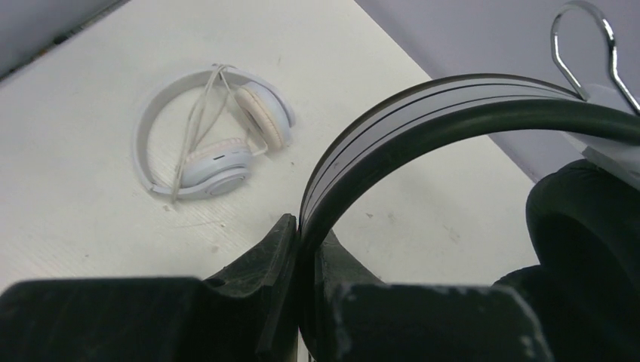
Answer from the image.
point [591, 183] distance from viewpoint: 12.3 cm.
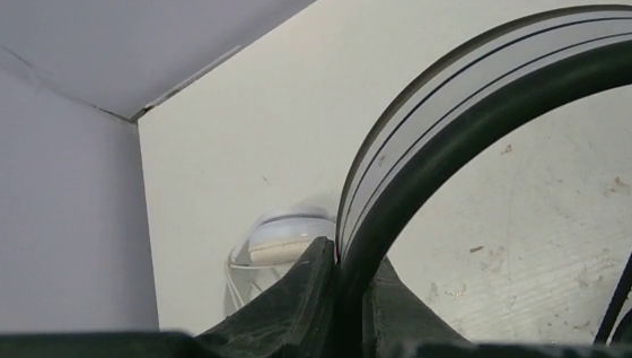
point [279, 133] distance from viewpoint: 57.6 cm.
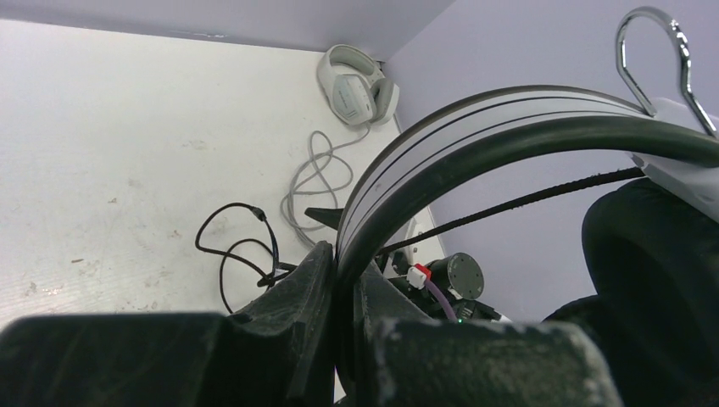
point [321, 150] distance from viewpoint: 77.7 cm.
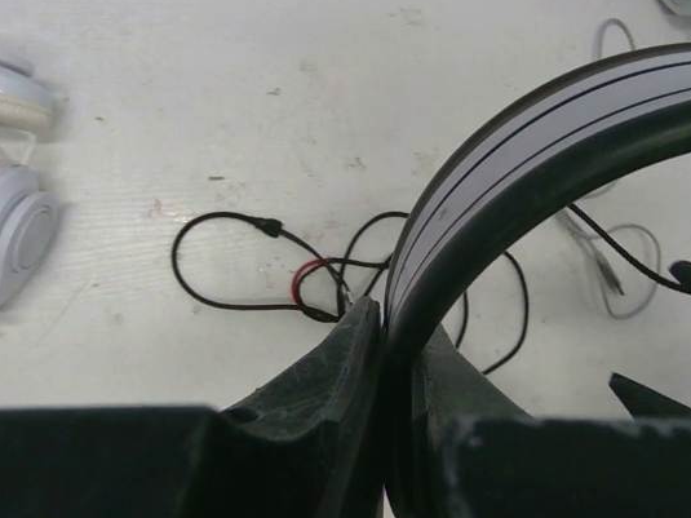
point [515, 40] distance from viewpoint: 56.7 cm.
